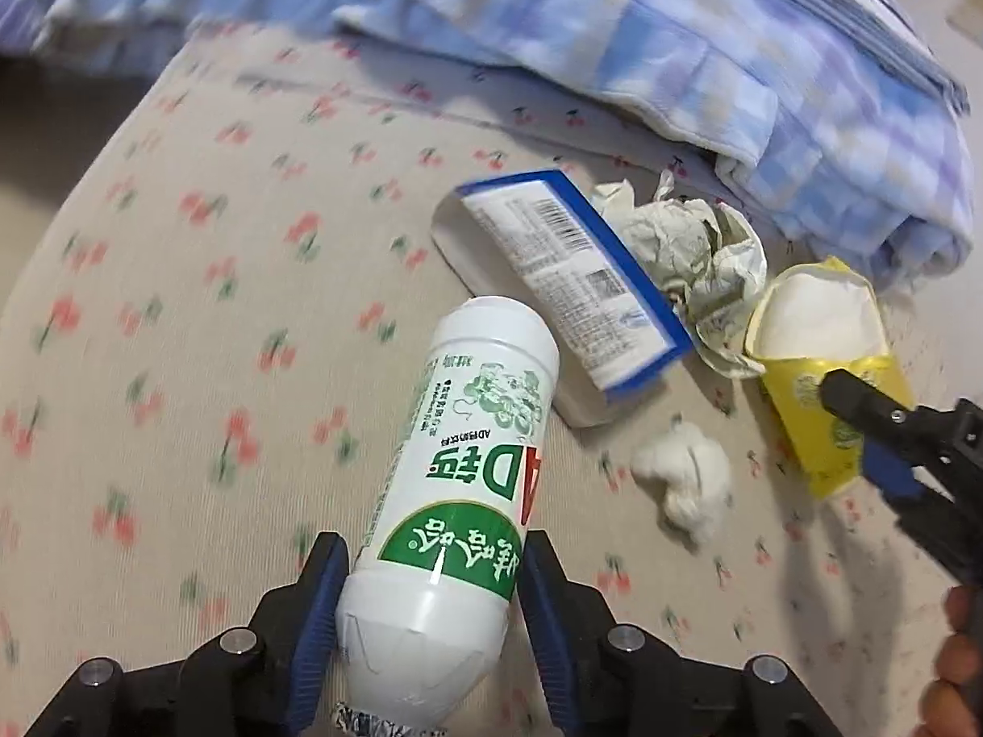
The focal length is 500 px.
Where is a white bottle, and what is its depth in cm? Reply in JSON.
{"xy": [451, 473], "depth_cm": 9.9}
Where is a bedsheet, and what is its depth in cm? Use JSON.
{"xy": [193, 328], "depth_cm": 13.8}
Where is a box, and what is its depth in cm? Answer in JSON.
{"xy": [564, 288], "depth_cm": 15.4}
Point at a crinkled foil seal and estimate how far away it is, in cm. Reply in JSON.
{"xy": [390, 733], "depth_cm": 7.5}
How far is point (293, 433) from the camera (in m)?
0.137
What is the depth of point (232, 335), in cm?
14.2
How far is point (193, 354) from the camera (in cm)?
13.6
